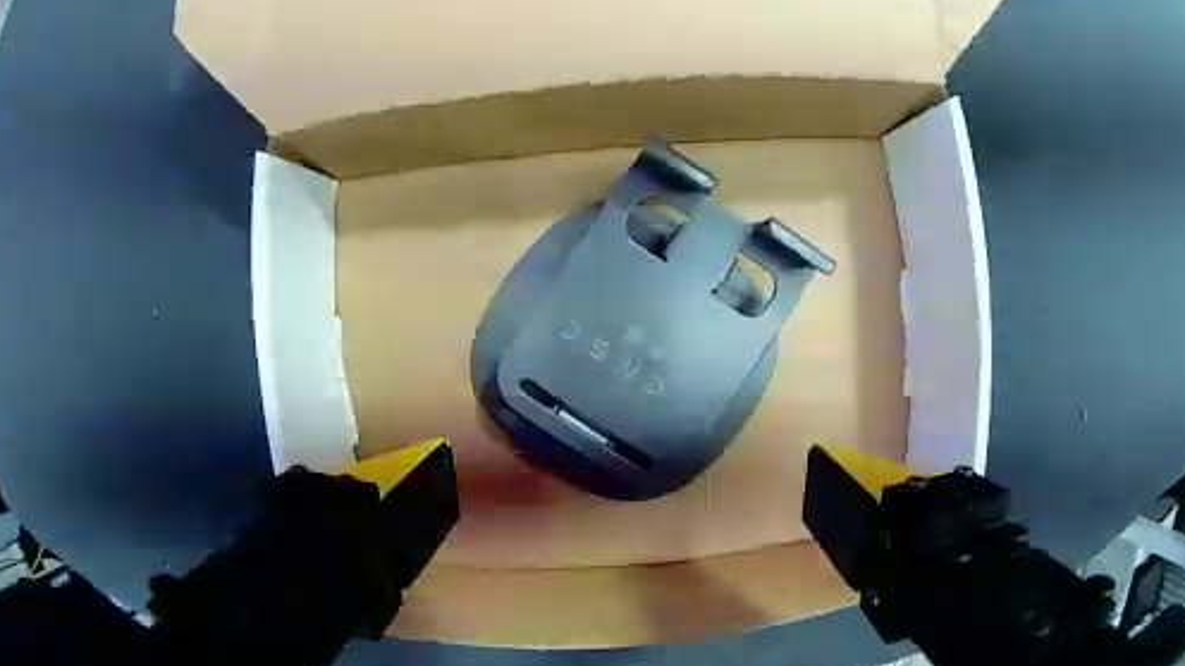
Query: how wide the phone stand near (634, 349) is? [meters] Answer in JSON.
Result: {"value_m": 0.081}
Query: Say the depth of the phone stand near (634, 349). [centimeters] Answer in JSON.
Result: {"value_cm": 12.9}
